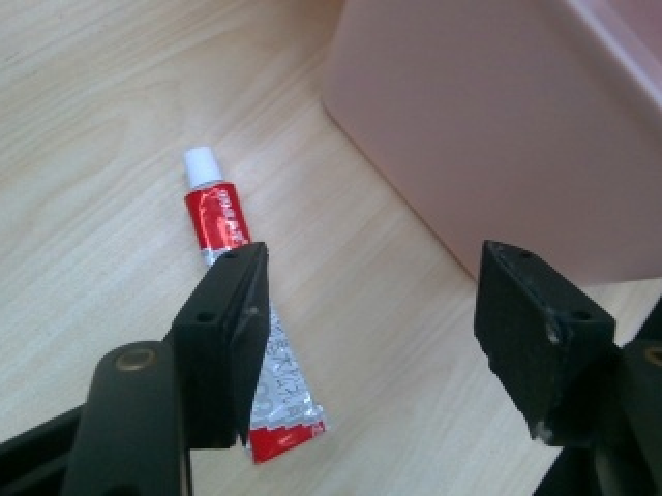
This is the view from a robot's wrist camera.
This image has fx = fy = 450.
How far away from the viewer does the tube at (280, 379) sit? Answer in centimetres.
17.8 centimetres
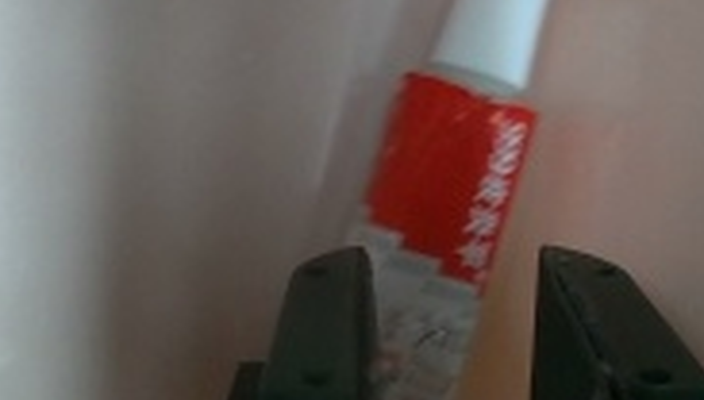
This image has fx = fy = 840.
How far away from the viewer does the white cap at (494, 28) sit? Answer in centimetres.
12.6 centimetres
